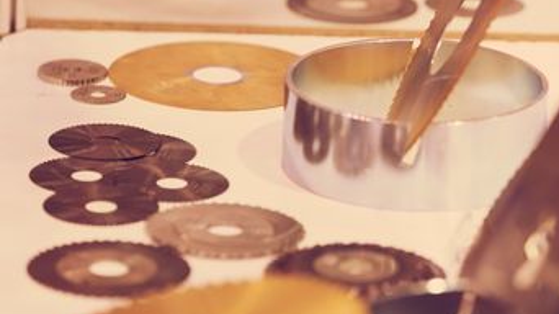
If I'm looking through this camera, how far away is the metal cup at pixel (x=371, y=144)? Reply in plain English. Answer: I'd estimate 1200 mm.
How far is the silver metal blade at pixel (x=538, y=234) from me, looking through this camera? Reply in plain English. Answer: 1028 mm.
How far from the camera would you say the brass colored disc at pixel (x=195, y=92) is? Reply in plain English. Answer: The camera is 1345 mm from the brass colored disc at pixel (x=195, y=92).
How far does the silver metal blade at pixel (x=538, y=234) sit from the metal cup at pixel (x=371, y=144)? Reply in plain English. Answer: Best guess: 186 mm.
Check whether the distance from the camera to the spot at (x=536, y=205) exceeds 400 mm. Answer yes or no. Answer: Yes
